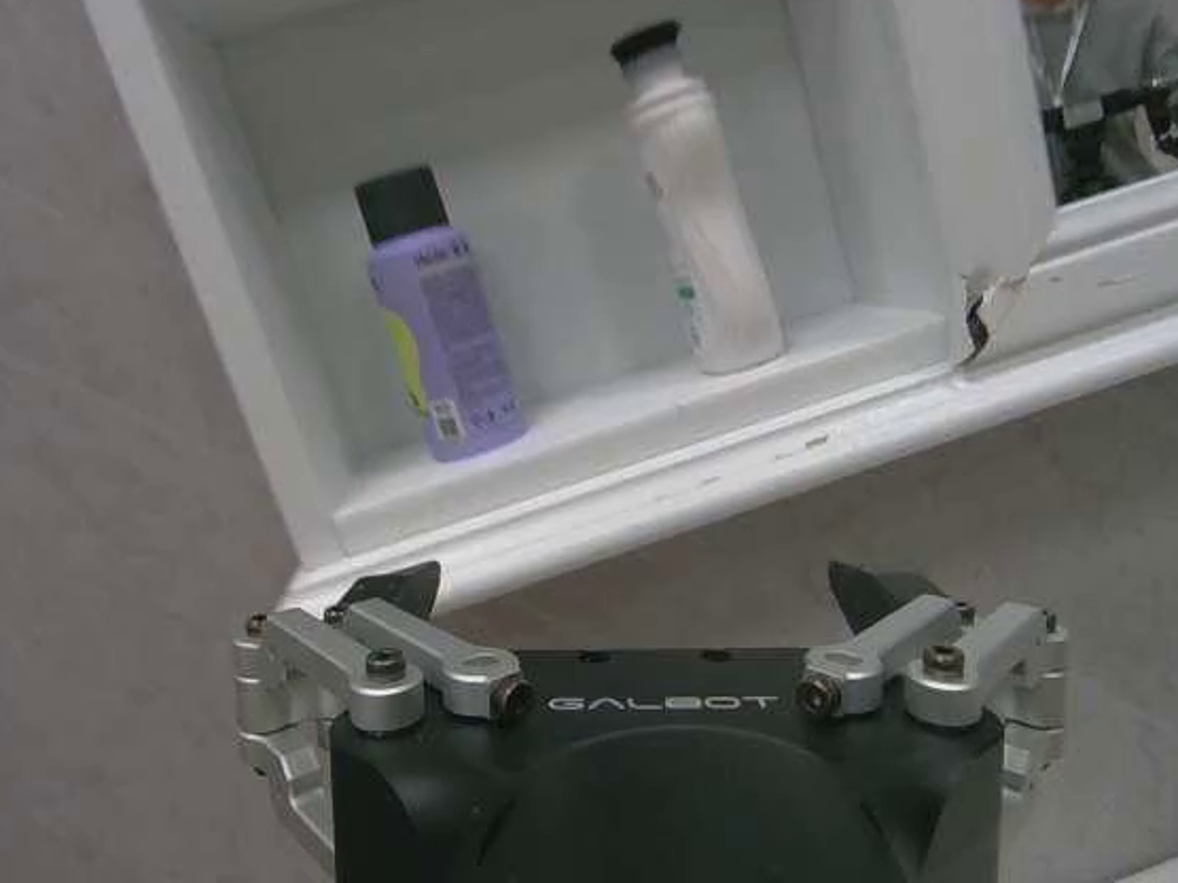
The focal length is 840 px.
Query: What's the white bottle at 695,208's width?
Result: About 3.4 centimetres
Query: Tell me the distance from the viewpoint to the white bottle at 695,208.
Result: About 34.9 centimetres
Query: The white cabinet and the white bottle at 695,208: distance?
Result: About 13.7 centimetres
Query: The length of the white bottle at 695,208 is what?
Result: About 14.6 centimetres
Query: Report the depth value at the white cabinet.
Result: About 32.3 centimetres
